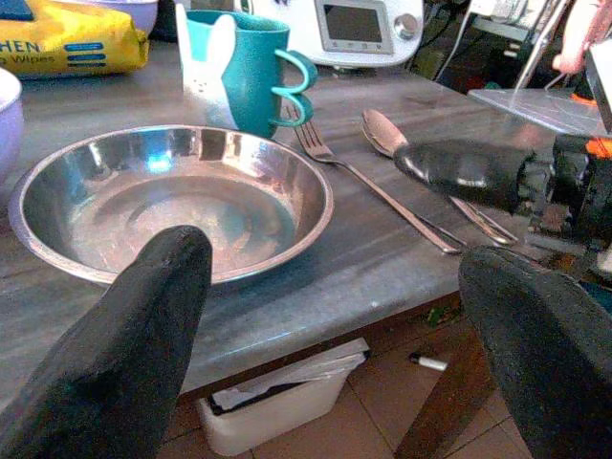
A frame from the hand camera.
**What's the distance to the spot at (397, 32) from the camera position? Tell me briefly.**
That's 0.579 m.

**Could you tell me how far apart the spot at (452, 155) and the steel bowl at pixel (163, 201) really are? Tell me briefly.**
roughly 0.175 m

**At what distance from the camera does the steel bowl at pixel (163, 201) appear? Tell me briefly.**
About 0.235 m from the camera.

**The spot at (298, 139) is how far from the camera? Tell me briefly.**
It's roughly 0.346 m from the lens.

